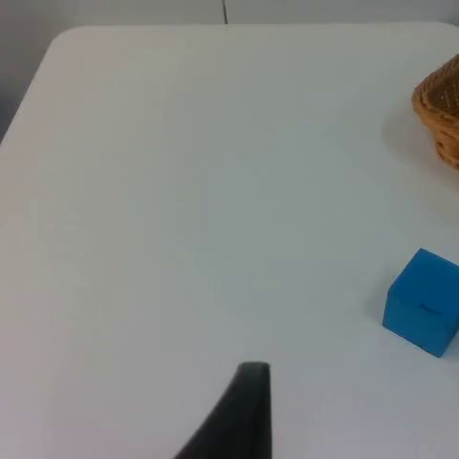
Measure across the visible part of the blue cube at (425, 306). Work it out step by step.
Physical size ≈ 6.7 cm
Opposite edges: (406, 340), (451, 262)
Size in the image = √((451 − 406)² + (340 − 262)²) = 90 px
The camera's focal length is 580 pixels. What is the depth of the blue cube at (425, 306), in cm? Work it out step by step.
Depth = focal length × physical size ÷ size in the image = 580 × 6.7 ÷ 90 = 43.2 cm
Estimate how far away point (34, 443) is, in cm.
39.9
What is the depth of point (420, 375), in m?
0.426
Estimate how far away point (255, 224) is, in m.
0.524
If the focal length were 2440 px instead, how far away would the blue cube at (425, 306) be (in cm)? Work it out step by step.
Depth = focal length × physical size ÷ size in the image = 2440 × 6.7 ÷ 90 = 181.6 cm
